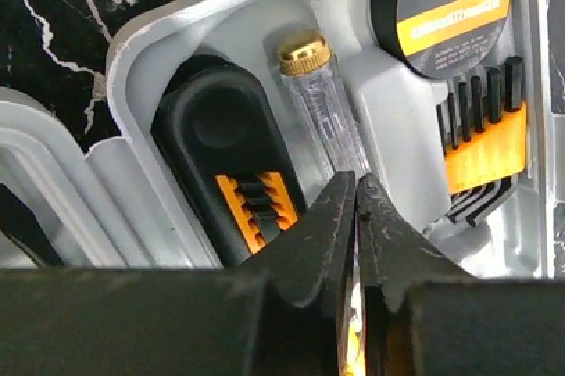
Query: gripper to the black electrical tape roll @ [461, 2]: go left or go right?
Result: right
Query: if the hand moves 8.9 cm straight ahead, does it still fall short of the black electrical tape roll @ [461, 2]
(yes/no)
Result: no
